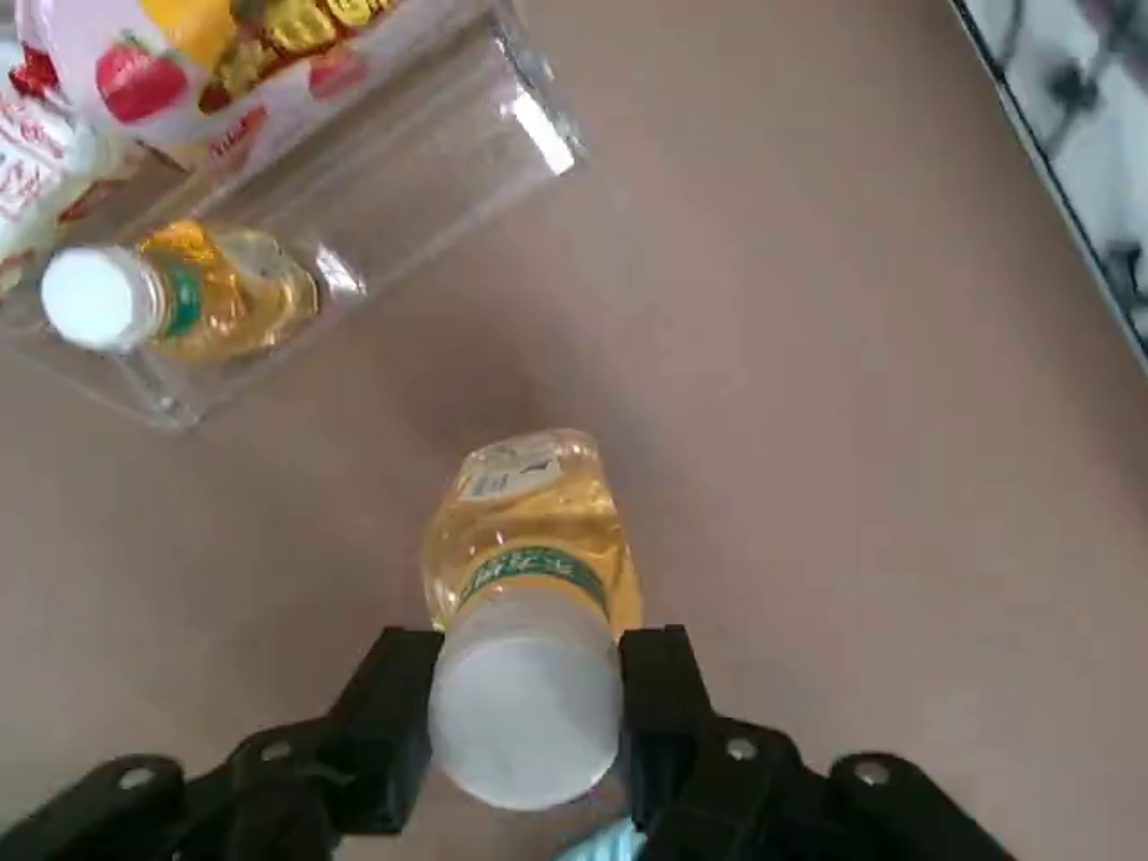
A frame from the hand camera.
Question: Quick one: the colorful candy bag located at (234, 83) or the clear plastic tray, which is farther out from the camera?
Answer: The clear plastic tray.

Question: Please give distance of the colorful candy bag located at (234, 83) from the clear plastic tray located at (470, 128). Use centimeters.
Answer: About 16 cm.

